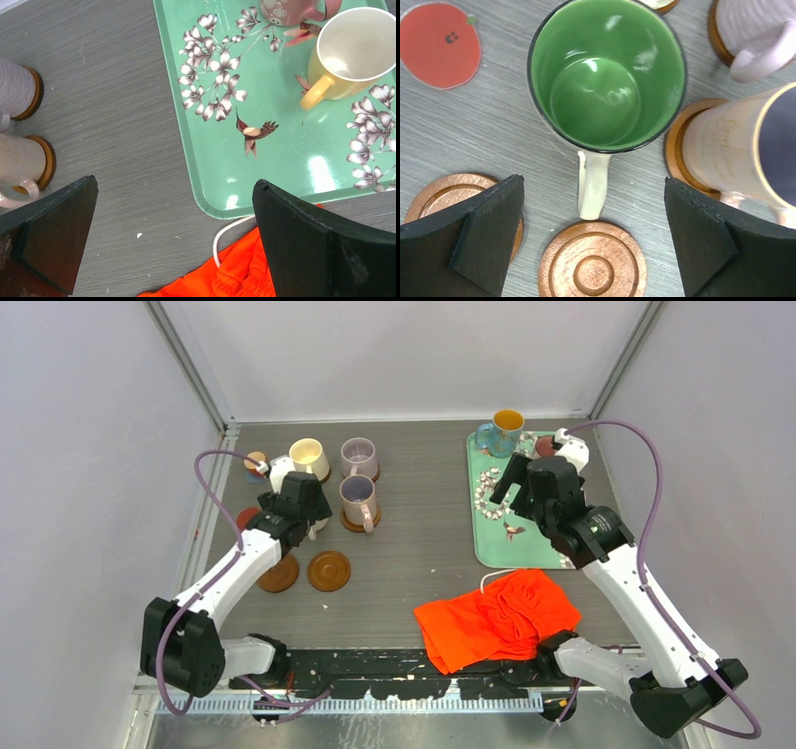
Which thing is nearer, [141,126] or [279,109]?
[279,109]

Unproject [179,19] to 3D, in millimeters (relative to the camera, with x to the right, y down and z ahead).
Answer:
(-31, -216, 448)

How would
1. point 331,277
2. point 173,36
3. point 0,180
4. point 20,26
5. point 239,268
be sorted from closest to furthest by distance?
point 331,277, point 239,268, point 0,180, point 173,36, point 20,26

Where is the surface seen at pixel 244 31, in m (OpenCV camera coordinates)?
(0.072, -0.181, 0.421)

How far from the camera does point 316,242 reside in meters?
0.085

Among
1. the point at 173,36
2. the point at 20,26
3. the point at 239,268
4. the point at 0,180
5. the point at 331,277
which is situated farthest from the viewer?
the point at 20,26

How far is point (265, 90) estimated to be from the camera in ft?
1.326

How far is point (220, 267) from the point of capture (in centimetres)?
35.6

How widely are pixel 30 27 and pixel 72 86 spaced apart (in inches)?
6.85

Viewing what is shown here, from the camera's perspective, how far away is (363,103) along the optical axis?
0.375 m

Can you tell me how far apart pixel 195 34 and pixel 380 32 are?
0.824 ft

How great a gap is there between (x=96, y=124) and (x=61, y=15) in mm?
243

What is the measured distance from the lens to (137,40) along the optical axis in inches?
18.31

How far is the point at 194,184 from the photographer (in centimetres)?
39.8

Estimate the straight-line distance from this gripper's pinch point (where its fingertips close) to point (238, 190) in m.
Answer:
0.261

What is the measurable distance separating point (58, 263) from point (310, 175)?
34.8 cm

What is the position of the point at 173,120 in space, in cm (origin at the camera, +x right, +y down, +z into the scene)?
(-3.9, -4.5, 43.3)

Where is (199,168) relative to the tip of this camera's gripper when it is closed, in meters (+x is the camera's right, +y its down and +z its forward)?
(0.016, 0.010, 0.263)

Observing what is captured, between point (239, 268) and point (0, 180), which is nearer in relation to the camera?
point (239, 268)

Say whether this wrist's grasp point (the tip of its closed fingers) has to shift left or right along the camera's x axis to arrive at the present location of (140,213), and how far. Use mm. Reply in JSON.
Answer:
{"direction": "left", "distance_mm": 79}

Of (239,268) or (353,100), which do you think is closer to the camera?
(239,268)

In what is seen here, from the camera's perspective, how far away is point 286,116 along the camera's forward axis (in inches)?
15.49

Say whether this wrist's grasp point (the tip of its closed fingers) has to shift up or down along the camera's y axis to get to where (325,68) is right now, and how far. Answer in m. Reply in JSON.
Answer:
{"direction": "up", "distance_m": 0.105}

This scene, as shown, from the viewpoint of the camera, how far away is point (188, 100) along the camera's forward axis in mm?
428

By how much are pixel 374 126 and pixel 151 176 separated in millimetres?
323

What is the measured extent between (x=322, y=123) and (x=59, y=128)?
1.438 ft

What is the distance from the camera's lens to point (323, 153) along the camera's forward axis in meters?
0.377
